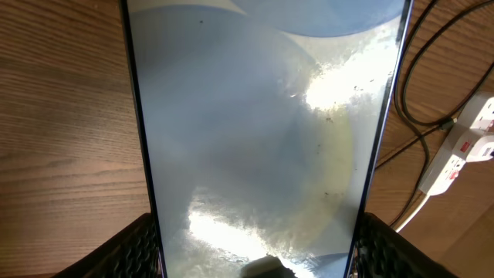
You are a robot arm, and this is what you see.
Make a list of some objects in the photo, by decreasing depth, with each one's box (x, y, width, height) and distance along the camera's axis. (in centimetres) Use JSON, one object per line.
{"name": "black cable", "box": [375, 118, 80, 52], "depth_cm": 42.1}
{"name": "white power strip", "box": [419, 93, 75, 102], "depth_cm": 40.2}
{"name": "black cable", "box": [377, 0, 117, 226], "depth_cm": 35.4}

